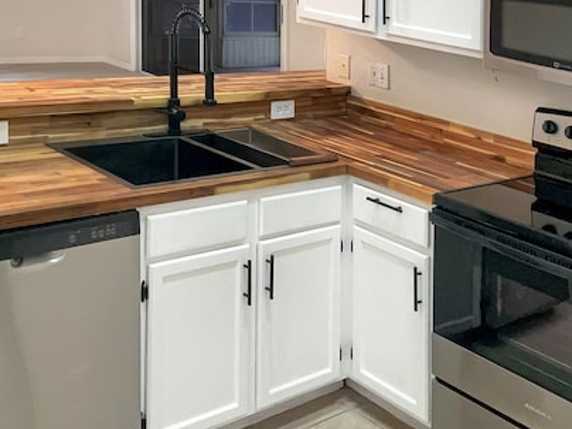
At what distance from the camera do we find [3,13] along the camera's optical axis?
9.11 meters

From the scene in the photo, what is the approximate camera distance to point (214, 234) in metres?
2.40

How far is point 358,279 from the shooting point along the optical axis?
2.71 metres

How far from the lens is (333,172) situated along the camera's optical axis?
262 cm

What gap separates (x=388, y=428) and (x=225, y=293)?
29.4 inches

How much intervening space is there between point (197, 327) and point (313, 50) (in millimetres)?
4519

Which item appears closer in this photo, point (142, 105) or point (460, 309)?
point (460, 309)

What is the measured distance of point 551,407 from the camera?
2.09 metres

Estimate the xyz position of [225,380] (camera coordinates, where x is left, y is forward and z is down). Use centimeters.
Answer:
(18, 254, 49)

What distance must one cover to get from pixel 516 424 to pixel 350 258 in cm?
75

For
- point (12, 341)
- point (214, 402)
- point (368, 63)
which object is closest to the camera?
point (12, 341)

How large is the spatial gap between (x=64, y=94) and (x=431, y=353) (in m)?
1.44

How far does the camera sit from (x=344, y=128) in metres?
3.16

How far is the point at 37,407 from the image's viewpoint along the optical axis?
2.15 metres

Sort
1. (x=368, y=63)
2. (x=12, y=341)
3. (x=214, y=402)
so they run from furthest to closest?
(x=368, y=63)
(x=214, y=402)
(x=12, y=341)

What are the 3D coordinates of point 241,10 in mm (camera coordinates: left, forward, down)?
(376, 7133, -1720)

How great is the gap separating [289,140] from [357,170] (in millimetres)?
380

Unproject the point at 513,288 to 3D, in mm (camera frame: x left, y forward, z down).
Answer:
(-579, 2192, 187)

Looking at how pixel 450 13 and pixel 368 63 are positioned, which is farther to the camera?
pixel 368 63

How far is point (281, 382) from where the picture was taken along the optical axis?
8.80 feet

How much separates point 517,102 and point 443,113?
1.08 ft

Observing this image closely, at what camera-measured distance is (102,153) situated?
275cm

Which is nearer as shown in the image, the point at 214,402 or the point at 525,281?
the point at 525,281
